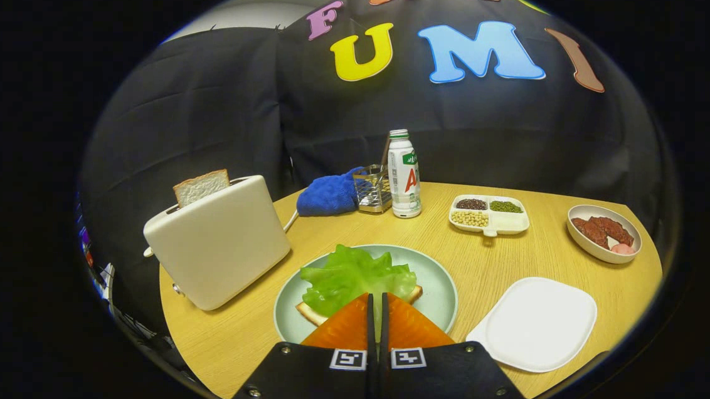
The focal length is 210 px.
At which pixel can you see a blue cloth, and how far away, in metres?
(327, 194), 0.501 metres

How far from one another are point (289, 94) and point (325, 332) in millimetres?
1180

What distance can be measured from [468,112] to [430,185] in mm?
285

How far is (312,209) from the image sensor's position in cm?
50.1

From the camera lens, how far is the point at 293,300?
20.8 cm

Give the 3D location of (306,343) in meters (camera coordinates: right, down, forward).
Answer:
(-0.026, 0.076, 0.072)

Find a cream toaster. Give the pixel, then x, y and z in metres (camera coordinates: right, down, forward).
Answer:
(220,244), at (-0.189, 0.065, 0.233)

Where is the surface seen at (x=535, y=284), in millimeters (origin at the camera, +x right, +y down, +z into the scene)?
(207, 110, 148)

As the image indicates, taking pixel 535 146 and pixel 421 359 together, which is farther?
pixel 535 146

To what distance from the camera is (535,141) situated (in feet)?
1.19

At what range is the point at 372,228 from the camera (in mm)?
407

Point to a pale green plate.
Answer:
(439, 294)

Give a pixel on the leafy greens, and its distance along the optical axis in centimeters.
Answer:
(352, 279), 16.3 centimeters

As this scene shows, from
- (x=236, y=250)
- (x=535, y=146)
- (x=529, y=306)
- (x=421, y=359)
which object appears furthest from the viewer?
(x=535, y=146)

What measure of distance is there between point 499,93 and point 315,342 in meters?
0.64

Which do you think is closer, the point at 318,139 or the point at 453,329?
the point at 453,329

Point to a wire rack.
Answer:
[372, 189]

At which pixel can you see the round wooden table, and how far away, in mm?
(524, 257), 209 mm

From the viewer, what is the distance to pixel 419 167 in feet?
2.10

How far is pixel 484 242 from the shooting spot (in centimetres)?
27.6

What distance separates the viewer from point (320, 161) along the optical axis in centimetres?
97.6

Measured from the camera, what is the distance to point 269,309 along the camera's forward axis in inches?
8.56

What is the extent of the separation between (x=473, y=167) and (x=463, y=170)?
0.110ft
